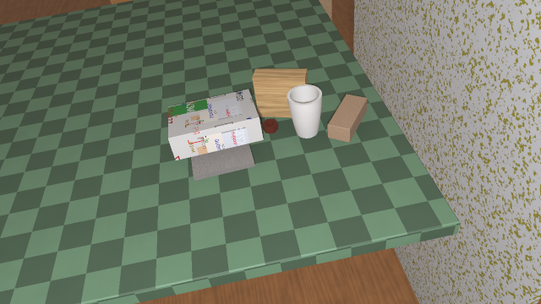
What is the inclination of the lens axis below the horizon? 43 deg
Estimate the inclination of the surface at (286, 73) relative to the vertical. 88 deg
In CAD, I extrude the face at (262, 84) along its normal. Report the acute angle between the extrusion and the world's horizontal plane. 0 deg
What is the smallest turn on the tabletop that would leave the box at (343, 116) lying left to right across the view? 63 deg
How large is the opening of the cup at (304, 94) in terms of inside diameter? 2 inches
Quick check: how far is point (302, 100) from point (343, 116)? 3 inches
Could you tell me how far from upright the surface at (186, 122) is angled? 82 deg
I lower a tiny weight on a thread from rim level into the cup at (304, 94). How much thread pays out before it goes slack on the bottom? 3 inches
